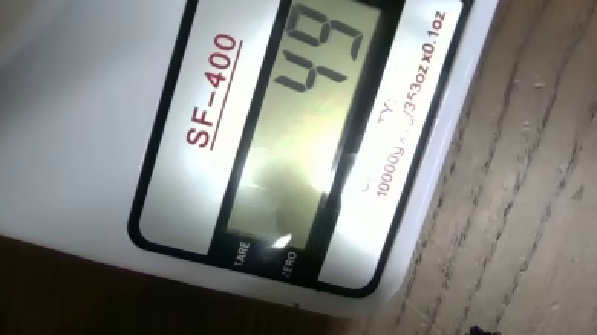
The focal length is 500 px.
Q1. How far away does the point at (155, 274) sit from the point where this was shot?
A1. 9.9 centimetres

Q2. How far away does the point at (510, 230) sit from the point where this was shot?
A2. 13.3 centimetres

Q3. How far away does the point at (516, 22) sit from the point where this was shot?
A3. 12.9 centimetres

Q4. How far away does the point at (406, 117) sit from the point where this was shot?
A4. 10.9 centimetres

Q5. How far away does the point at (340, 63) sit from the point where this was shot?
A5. 10.4 centimetres

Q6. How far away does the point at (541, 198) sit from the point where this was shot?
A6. 13.4 centimetres

